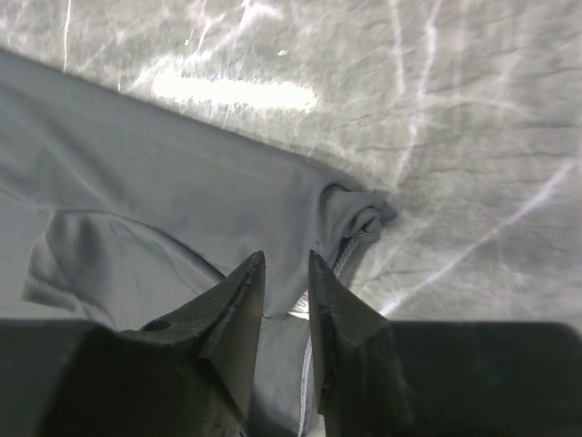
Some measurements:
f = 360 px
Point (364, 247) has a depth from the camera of 19.8 cm.
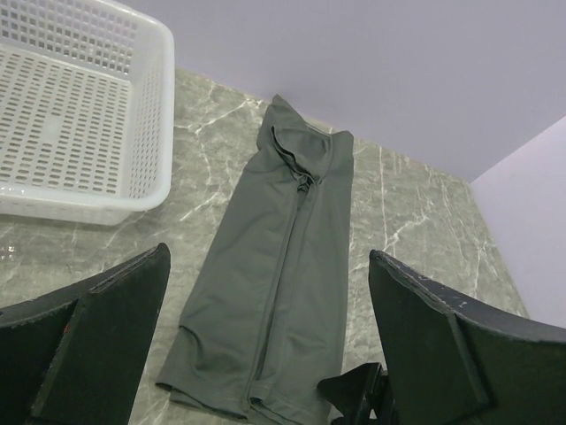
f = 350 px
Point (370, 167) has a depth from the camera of 78.4 cm.
